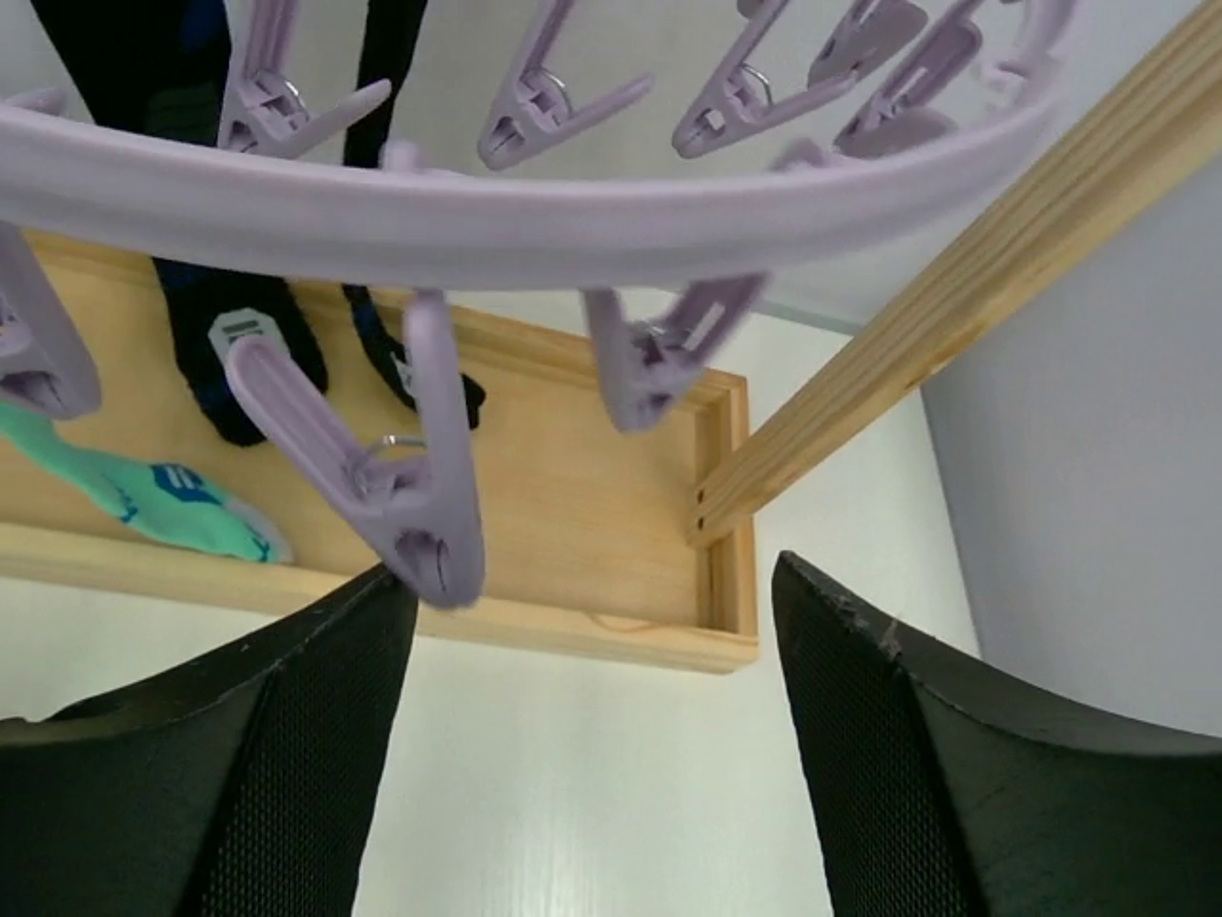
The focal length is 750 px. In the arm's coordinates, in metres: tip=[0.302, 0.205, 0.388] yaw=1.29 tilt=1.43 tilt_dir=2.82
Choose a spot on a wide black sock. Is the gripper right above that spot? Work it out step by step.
Wide black sock: pixel (146, 62)
Spot straight below the gripper: (429, 802)
Gap right in the picture ≈ -0.200 m
Gap up in the picture ≈ 0.309 m
Picture right, in the arm's axes = (cos(yaw), sin(yaw)) = (cos(1.29), sin(1.29)) = (0.277, 0.961)
Picture up, in the arm's axes = (-sin(yaw), cos(yaw)) = (-0.961, 0.277)
Move = gap right × picture right + gap up × picture up = -0.200 × (0.277, 0.961) + 0.309 × (-0.961, 0.277) = (-0.352, -0.107) m
New position = tip + move = (0.302, 0.205) + (-0.352, -0.107) = (-0.050, 0.098) m
Distance to move = √((-0.352)² + (-0.107)²) = 0.368 m
Lined up (within 0.02 m)? 0.368 ≥ 0.02, so no
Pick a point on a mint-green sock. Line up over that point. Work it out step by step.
Mint-green sock: pixel (176, 507)
Spot straight below the gripper: (429, 802)
Gap right in the picture ≈ -0.159 m
Gap up in the picture ≈ 0.129 m
Picture right, in the arm's axes = (cos(yaw), sin(yaw)) = (cos(1.29), sin(1.29)) = (0.277, 0.961)
Picture up, in the arm's axes = (-sin(yaw), cos(yaw)) = (-0.961, 0.277)
Move = gap right × picture right + gap up × picture up = -0.159 × (0.277, 0.961) + 0.129 × (-0.961, 0.277) = (-0.168, -0.117) m
New position = tip + move = (0.302, 0.205) + (-0.168, -0.117) = (0.134, 0.088) m
Distance to move = √((-0.168)² + (-0.117)²) = 0.205 m
Lined up before moving (within 0.02 m)? 0.205 ≥ 0.02, so no
